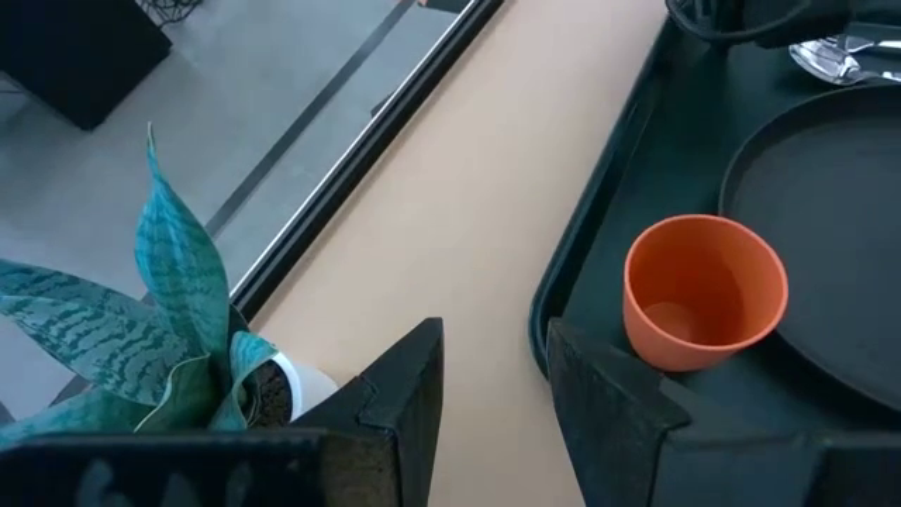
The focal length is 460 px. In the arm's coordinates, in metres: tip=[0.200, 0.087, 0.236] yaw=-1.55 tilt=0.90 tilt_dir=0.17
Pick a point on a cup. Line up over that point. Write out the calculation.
Cup: at (708, 316)
Where the gripper would land: (536, 462)
Offset right in the picture ≈ 0.124 m
Offset up in the picture ≈ 0.081 m
Picture right, in the arm's axes = (cos(yaw), sin(yaw)) = (cos(-1.55), sin(-1.55)) = (0.021, -1.000)
Picture up, in the arm's axes = (-sin(yaw), cos(yaw)) = (1.000, 0.021)
Move = offset right × picture right + offset up × picture up = 0.124 × (0.021, -1.000) + 0.081 × (1.000, 0.021) = (0.084, -0.122) m
New position = tip + move = (0.200, 0.087) + (0.084, -0.122) = (0.284, -0.035) m
Distance to move = √(0.084² + (-0.122)²) = 0.148 m
Lined up already (within 0.02 m)? 0.148 ≥ 0.02, so no
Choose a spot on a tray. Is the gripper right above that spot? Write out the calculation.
Tray: at (711, 92)
Where the gripper would land: (536, 462)
Offset right in the picture ≈ 0.188 m
Offset up in the picture ≈ 0.300 m
Picture right, in the arm's axes = (cos(yaw), sin(yaw)) = (cos(-1.55), sin(-1.55)) = (0.021, -1.000)
Picture up, in the arm's axes = (-sin(yaw), cos(yaw)) = (1.000, 0.021)
Move = offset right × picture right + offset up × picture up = 0.188 × (0.021, -1.000) + 0.300 × (1.000, 0.021) = (0.304, -0.182) m
New position = tip + move = (0.200, 0.087) + (0.304, -0.182) = (0.504, -0.095) m
Distance to move = √(0.304² + (-0.182)²) = 0.354 m
Lined up (within 0.02 m)? 0.354 ≥ 0.02, so no
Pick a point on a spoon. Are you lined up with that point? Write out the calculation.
Spoon: at (821, 58)
Where the gripper would land: (536, 462)
Offset right in the picture ≈ 0.269 m
Offset up in the picture ≈ 0.300 m
Picture right, in the arm's axes = (cos(yaw), sin(yaw)) = (cos(-1.55), sin(-1.55)) = (0.021, -1.000)
Picture up, in the arm's axes = (-sin(yaw), cos(yaw)) = (1.000, 0.021)
Move = offset right × picture right + offset up × picture up = 0.269 × (0.021, -1.000) + 0.300 × (1.000, 0.021) = (0.306, -0.263) m
New position = tip + move = (0.200, 0.087) + (0.306, -0.263) = (0.506, -0.176) m
Distance to move = √(0.306² + (-0.263)²) = 0.403 m
Lined up (within 0.02 m)? 0.403 ≥ 0.02, so no
